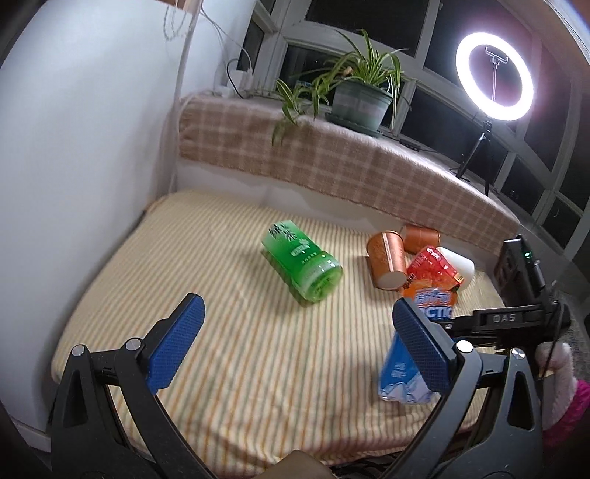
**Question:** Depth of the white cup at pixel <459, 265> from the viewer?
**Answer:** ~0.365 metres

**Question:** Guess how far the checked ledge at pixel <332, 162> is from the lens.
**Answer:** ~0.416 metres

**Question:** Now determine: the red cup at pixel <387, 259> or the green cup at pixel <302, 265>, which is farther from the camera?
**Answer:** the red cup

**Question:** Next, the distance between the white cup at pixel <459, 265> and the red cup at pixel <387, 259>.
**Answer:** ~0.184 metres

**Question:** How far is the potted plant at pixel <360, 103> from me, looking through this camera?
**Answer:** ~0.428 metres

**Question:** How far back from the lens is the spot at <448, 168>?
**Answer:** ~0.552 metres

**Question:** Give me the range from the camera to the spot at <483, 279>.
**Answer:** ~0.450 metres

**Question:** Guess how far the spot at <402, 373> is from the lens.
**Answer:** ~0.171 metres

